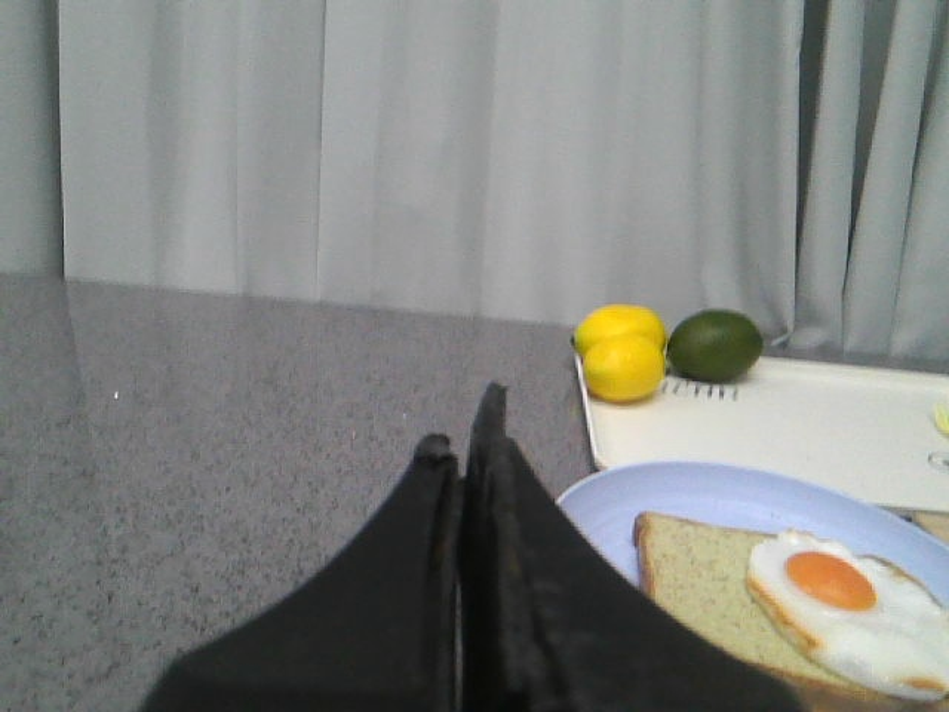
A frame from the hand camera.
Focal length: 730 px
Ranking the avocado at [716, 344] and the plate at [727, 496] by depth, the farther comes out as the avocado.
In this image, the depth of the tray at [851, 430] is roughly 23.2 inches.
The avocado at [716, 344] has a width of 3.2 inches.
